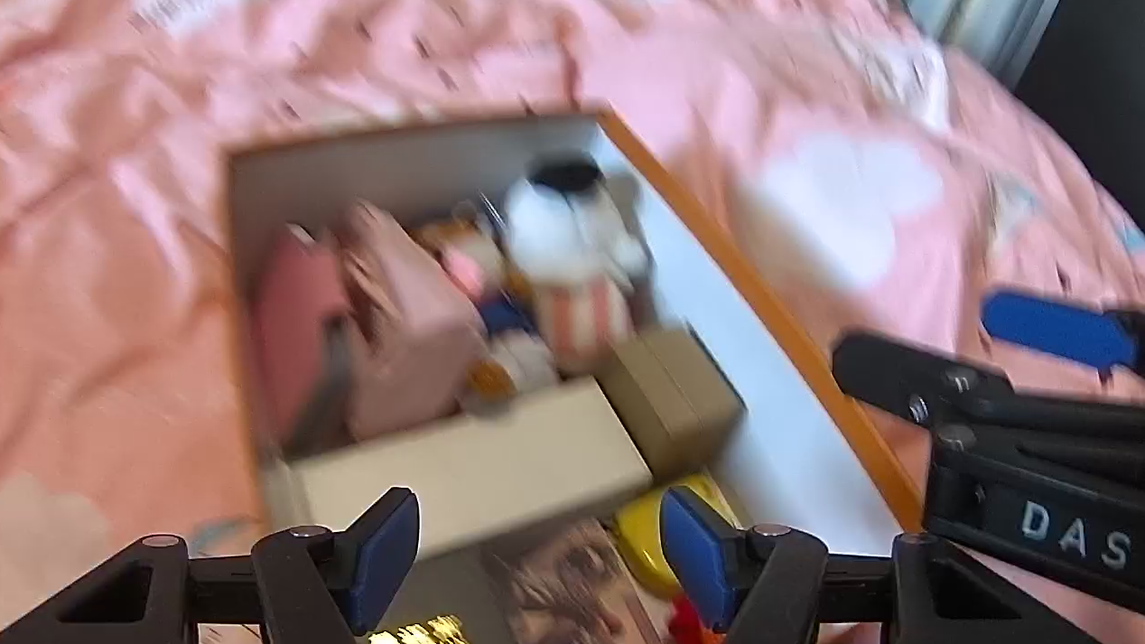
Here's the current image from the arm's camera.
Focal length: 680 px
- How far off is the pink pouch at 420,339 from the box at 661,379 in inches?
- It comes to 4.4 inches.
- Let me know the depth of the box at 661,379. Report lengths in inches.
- Approximately 12.2 inches.
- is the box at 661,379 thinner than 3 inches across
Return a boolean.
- true
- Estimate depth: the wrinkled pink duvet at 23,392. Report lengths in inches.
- I'd say 10.6 inches.
